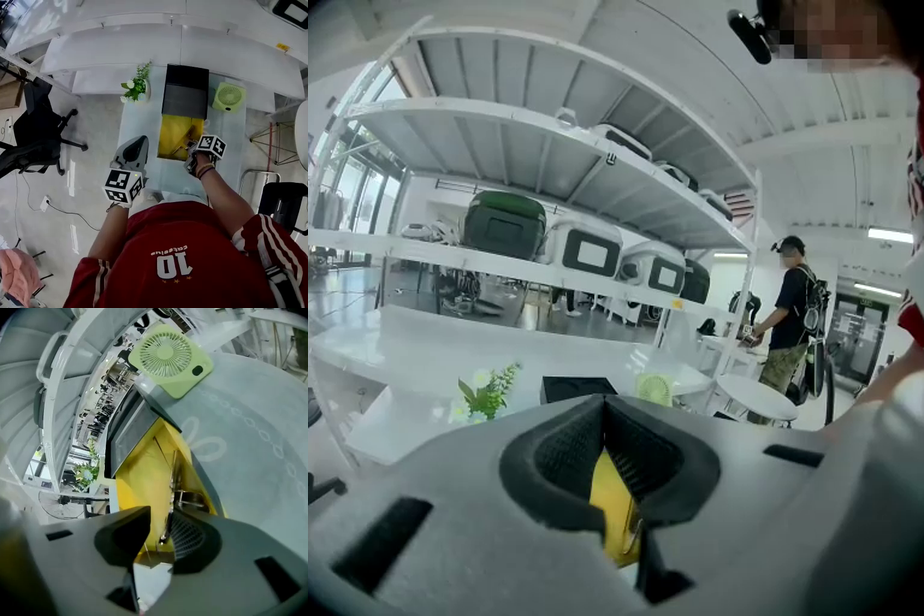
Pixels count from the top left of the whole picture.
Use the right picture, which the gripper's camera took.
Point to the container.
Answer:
(609,506)

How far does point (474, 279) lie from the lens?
253.0 cm

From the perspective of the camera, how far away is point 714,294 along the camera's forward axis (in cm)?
451.4

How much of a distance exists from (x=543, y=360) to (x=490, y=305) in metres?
2.08

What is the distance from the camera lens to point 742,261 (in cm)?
404.6

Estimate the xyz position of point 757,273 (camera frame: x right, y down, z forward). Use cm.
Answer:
(358.7, -85.7, 395.6)

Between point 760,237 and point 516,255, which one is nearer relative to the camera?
point 516,255

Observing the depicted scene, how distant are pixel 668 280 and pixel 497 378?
0.81 meters

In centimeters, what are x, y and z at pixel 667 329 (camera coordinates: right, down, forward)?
(44.1, 19.2, 153.4)

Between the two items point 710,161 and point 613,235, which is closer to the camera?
point 613,235

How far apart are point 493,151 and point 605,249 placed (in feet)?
2.03

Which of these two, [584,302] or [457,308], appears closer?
[457,308]

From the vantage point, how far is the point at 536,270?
435 mm

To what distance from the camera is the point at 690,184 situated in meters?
0.77

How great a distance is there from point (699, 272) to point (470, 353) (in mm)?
1263

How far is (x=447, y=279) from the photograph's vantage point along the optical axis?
2087 millimetres

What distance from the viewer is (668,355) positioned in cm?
134.3

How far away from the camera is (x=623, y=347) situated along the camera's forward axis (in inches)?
49.59
